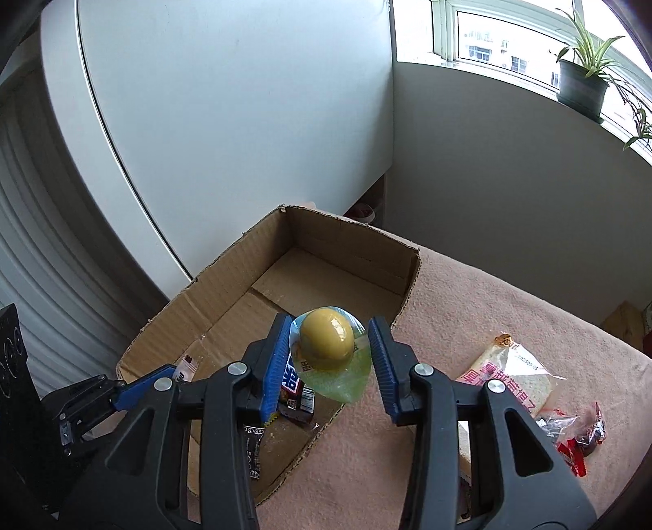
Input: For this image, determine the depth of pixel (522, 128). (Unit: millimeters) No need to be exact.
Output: Approximately 396 millimeters.
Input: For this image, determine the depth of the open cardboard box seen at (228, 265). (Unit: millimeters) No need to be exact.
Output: Approximately 243 millimeters.
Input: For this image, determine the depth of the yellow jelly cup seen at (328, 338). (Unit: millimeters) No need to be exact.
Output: Approximately 104 millimeters.
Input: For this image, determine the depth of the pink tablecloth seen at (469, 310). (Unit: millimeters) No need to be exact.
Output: Approximately 229 millimeters.
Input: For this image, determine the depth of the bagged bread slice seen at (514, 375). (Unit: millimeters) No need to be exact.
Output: Approximately 139 millimeters.
